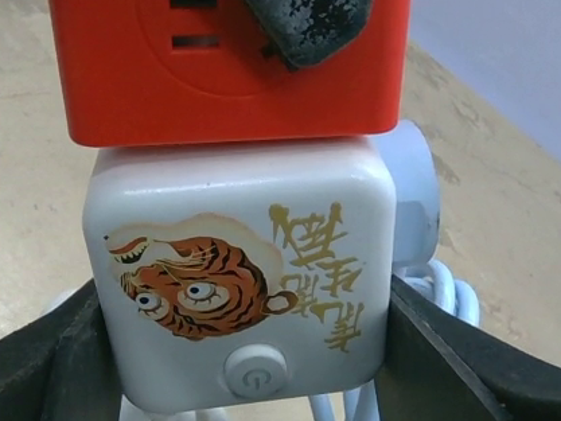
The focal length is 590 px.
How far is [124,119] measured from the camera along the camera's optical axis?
90 mm

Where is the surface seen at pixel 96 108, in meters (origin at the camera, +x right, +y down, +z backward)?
(-0.029, -0.016, -0.089)

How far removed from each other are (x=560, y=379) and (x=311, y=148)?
0.163 ft

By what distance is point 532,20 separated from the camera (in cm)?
62.5

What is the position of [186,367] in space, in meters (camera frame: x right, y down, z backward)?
(-0.018, 0.029, -0.110)

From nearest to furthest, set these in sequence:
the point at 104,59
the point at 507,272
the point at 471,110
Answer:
the point at 104,59 < the point at 507,272 < the point at 471,110

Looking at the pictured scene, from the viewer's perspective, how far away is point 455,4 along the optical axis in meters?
0.65

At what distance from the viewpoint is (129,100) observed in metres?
0.09

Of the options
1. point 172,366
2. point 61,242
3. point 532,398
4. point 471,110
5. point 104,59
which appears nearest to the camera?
point 532,398

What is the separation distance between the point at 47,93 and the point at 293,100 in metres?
0.29

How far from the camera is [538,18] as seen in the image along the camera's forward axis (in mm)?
622

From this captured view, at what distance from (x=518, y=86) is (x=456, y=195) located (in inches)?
9.74

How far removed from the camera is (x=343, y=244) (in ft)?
0.33

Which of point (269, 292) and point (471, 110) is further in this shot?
point (471, 110)

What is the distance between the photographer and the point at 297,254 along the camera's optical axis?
0.331 ft

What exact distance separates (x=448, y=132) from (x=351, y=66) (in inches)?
19.32

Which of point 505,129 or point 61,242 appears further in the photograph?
point 505,129

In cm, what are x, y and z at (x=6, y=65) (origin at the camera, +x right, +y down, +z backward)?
(-16.4, -8.7, -33.7)

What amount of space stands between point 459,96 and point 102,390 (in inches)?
22.87

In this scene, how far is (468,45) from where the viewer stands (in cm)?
66.7

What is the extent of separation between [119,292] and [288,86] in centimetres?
4.5

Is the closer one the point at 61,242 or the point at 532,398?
the point at 532,398

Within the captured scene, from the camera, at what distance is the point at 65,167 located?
0.31 meters
